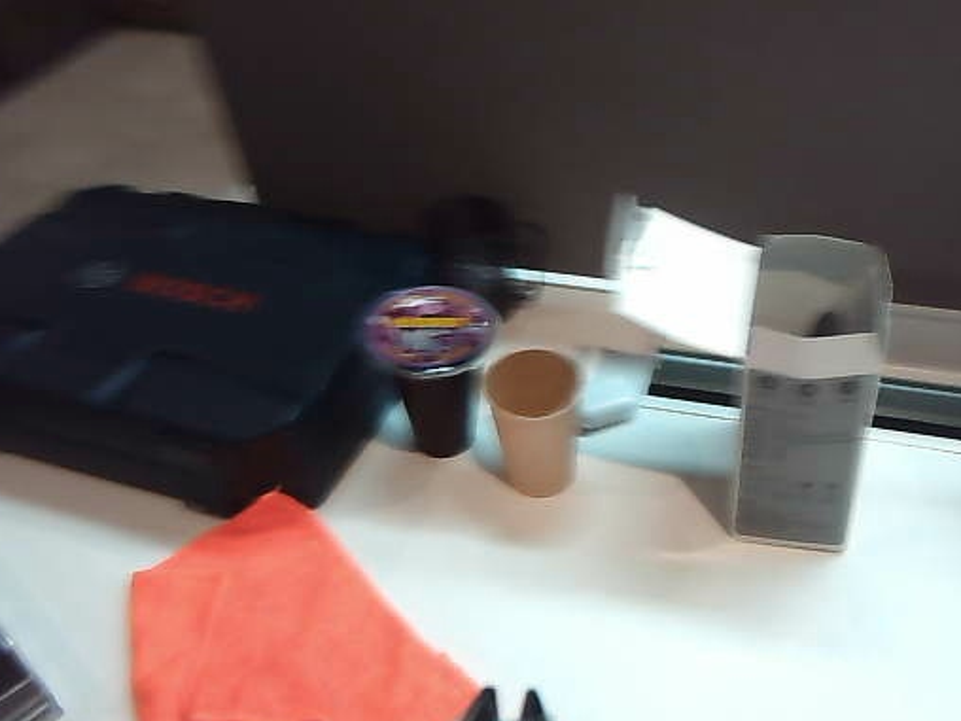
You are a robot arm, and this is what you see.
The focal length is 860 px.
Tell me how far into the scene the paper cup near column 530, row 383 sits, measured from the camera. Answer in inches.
Around 25.0 in.
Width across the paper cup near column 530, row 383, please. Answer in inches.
Around 2.2 in.
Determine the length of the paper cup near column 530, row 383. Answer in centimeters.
Around 10.8 cm.
